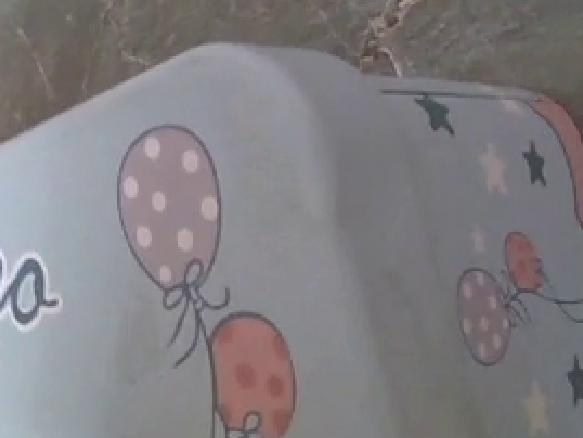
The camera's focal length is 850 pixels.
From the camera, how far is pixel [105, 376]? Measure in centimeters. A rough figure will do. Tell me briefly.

The photo places pixel [105, 376] at a depth of 10 centimetres.

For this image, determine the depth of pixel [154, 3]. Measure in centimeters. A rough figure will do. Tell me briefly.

The range from the camera to pixel [154, 3] is 19 centimetres.

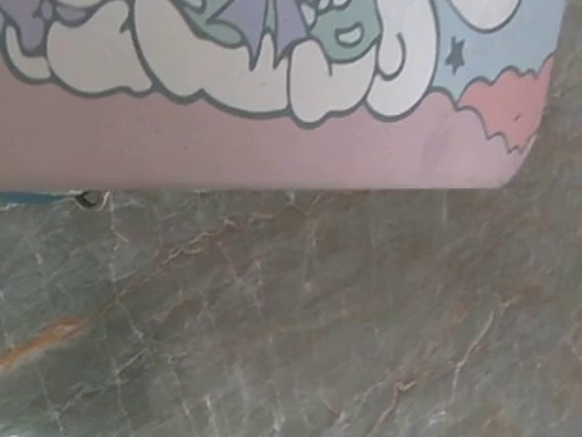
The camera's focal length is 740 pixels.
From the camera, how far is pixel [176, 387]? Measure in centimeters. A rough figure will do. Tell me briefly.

The photo places pixel [176, 387] at a depth of 20 centimetres.

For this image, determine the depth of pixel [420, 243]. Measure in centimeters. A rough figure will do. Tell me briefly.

The range from the camera to pixel [420, 243] is 28 centimetres.

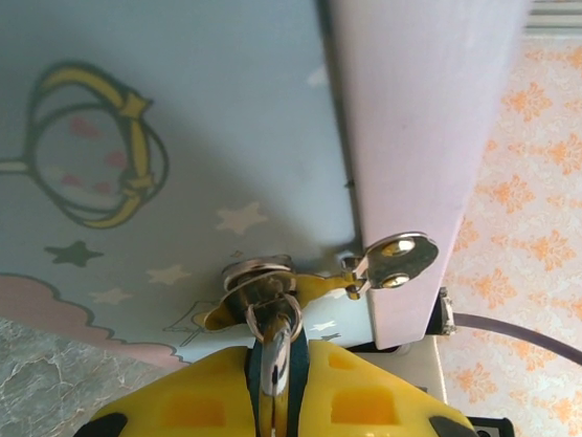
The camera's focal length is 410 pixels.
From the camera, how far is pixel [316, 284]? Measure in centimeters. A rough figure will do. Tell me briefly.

The photo places pixel [316, 284] at a depth of 7 centimetres.

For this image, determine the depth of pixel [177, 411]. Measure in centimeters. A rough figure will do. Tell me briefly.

The range from the camera to pixel [177, 411] is 7 centimetres.

